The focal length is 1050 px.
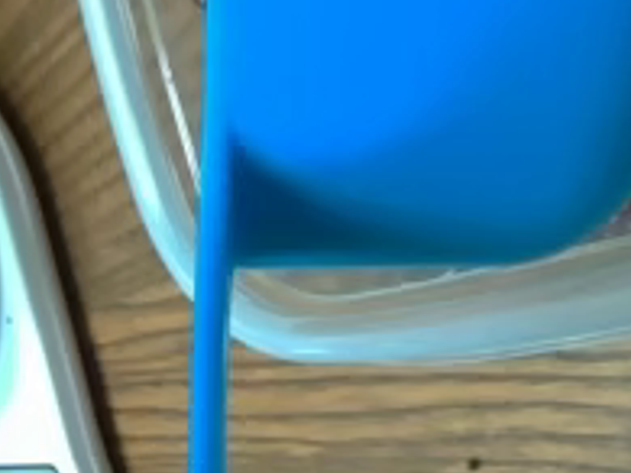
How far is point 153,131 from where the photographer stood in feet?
0.639

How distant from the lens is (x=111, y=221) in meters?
0.333

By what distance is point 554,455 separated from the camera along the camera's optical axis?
0.233 m

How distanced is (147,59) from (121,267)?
0.148 m

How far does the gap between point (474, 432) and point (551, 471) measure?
21mm

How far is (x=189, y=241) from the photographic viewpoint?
0.631 ft

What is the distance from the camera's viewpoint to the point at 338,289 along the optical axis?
0.591ft

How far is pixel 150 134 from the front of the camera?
0.194 meters

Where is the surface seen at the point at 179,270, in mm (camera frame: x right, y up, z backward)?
(-25, -6, -192)

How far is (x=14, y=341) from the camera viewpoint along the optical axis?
13.60 inches

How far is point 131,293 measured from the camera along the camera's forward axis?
333mm

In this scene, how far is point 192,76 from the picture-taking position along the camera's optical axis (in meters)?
0.200

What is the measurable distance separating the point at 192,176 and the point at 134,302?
0.472 feet

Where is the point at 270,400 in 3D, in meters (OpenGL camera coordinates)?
(-0.013, -0.046, -0.295)

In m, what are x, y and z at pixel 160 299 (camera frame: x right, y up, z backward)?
(-0.049, -0.020, -0.324)
